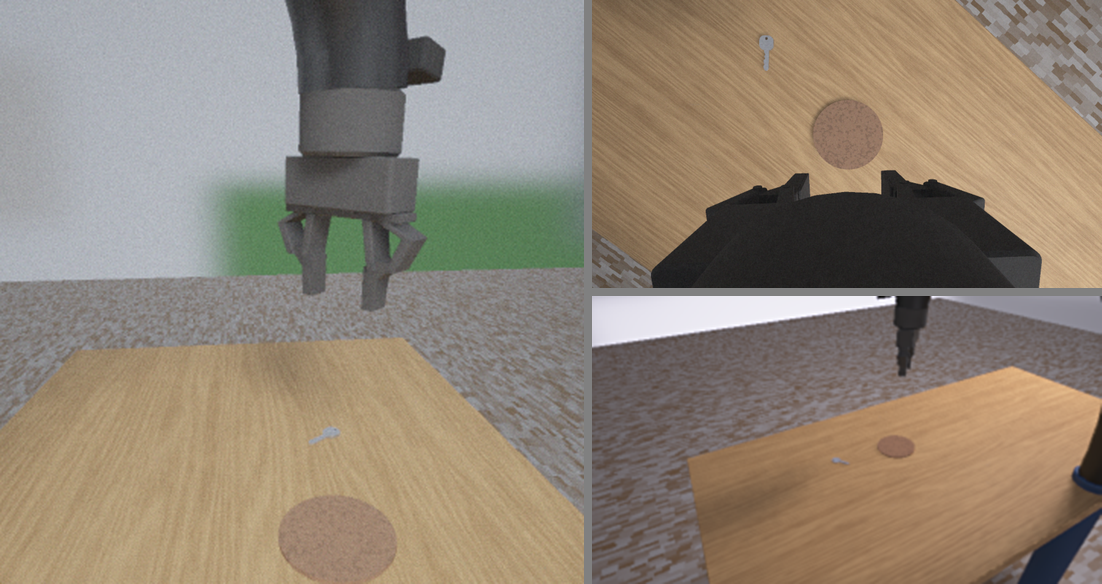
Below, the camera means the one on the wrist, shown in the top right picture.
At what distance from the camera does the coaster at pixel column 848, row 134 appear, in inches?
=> It's 14.9 inches away.
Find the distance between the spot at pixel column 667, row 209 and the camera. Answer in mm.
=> Around 411 millimeters.
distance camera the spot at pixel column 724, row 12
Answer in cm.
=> Looks like 36.0 centimeters.
